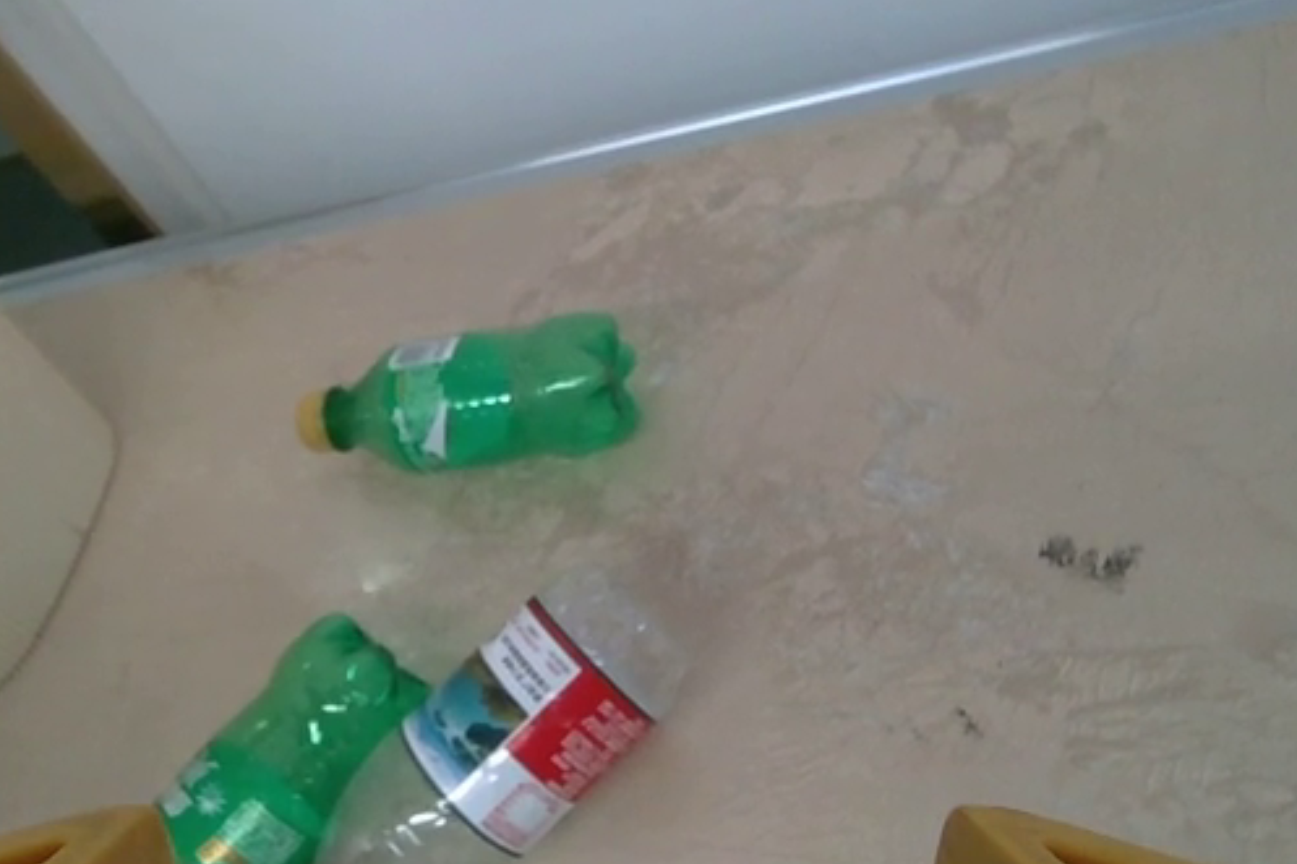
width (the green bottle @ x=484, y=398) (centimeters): 5.6
